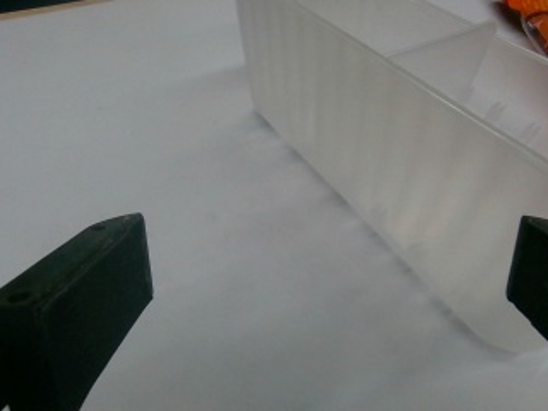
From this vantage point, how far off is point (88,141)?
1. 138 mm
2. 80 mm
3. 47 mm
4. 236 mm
4
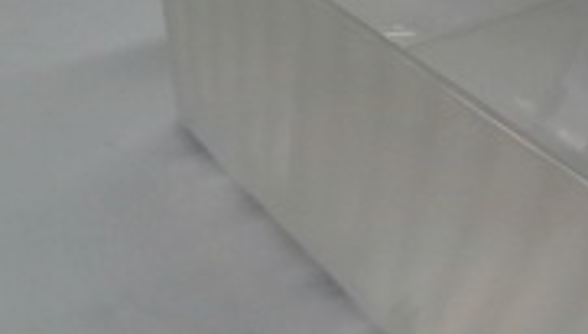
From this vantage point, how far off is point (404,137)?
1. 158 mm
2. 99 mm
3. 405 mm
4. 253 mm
1
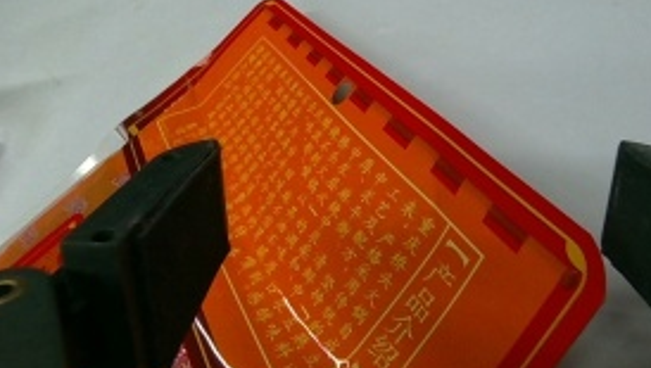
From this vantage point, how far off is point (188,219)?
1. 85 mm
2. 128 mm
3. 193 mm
1
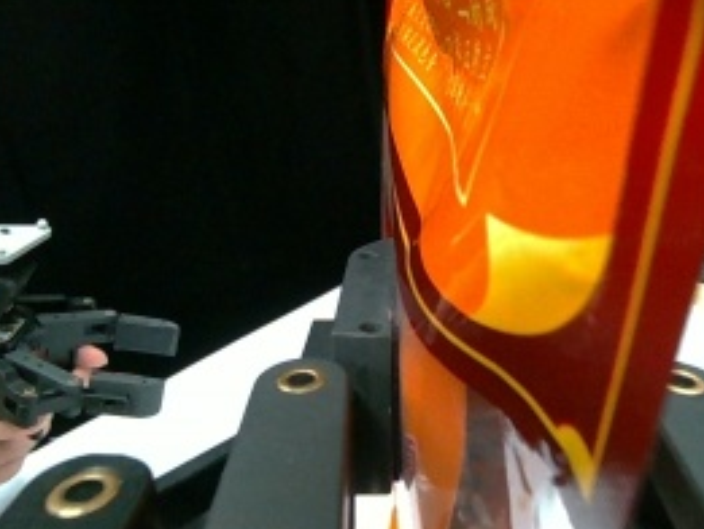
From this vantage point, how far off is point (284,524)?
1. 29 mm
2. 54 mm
2
